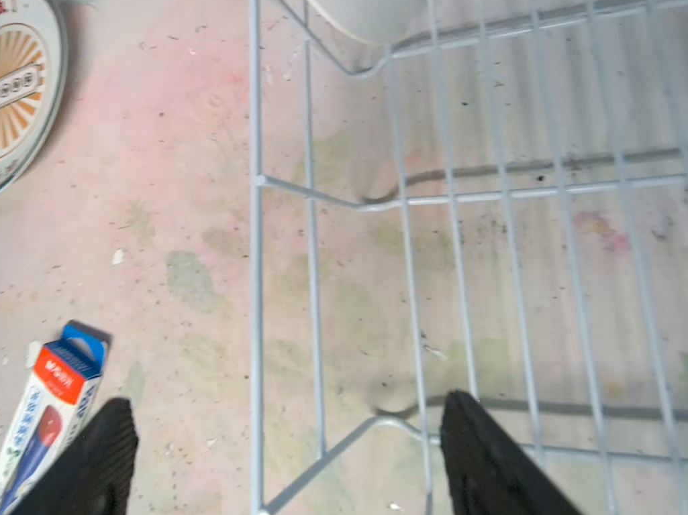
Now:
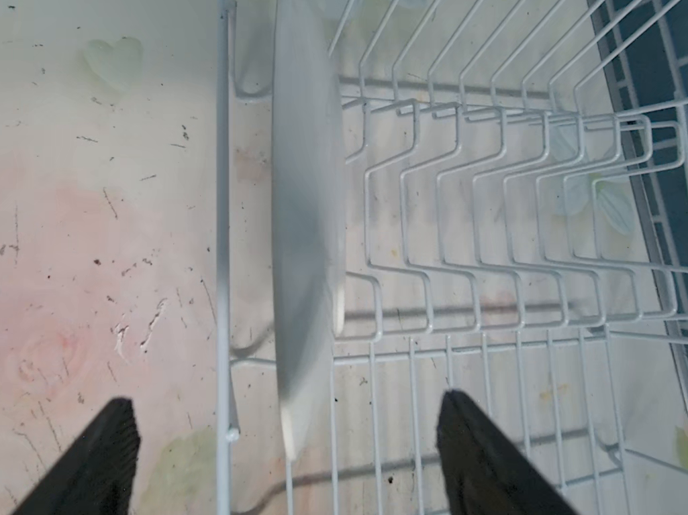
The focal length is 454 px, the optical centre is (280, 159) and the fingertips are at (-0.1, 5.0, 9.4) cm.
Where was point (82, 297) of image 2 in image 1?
[243, 49]
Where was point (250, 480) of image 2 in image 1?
[379, 174]
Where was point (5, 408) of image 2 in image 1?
[204, 124]
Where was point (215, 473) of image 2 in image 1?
[347, 167]
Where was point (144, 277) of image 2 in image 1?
[283, 28]
